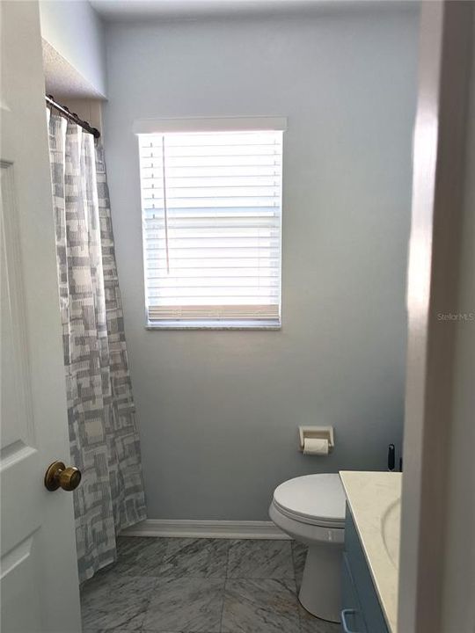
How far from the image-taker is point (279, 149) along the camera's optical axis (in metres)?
1.98

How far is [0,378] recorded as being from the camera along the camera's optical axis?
80 cm

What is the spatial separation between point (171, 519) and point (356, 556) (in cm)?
143

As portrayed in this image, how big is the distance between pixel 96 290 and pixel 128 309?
0.91 feet

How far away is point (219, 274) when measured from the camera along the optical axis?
2.08 m

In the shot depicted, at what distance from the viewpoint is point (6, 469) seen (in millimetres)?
812

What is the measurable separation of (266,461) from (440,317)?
6.32 feet

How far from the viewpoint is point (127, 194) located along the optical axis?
2.03m

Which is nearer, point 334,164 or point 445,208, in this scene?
point 445,208

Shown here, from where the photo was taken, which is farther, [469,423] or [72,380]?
[72,380]

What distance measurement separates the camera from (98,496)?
1.86 metres

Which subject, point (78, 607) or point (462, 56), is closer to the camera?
point (462, 56)

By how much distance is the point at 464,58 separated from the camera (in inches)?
13.9

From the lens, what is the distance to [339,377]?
6.84ft

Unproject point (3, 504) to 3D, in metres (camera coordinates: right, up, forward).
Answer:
(-0.46, -0.37, 0.80)

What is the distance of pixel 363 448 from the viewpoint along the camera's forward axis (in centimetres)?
211

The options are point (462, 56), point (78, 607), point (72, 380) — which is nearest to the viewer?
point (462, 56)

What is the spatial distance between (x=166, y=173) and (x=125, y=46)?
23.5 inches

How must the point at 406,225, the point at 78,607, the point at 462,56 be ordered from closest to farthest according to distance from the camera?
the point at 462,56 < the point at 78,607 < the point at 406,225

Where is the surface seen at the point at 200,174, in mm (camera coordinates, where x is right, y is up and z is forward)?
(-186, 706, 2027)

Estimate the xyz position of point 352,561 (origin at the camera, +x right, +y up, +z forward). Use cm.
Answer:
(31, -67, 111)

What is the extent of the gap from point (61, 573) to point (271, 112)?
6.36ft

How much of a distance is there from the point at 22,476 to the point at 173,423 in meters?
1.33
